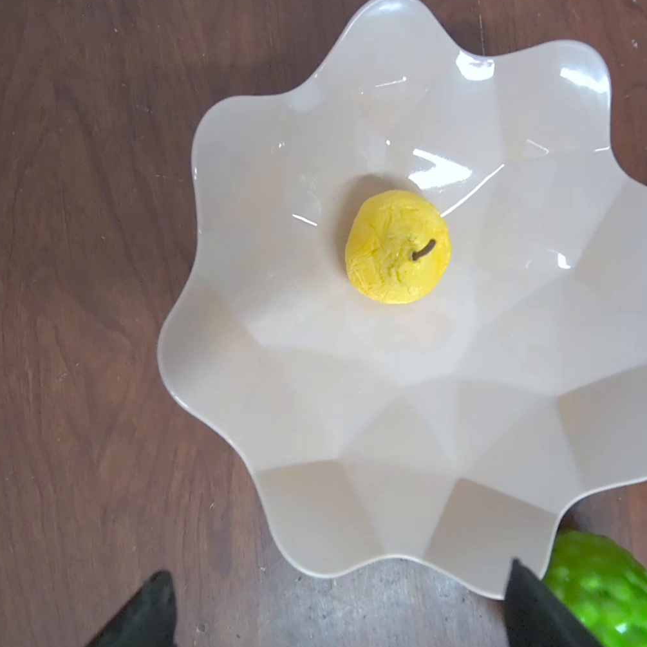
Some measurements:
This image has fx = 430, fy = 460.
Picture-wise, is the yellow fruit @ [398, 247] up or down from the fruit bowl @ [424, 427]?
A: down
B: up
B
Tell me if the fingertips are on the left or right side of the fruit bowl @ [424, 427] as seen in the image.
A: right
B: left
B
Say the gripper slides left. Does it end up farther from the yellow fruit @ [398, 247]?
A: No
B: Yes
B
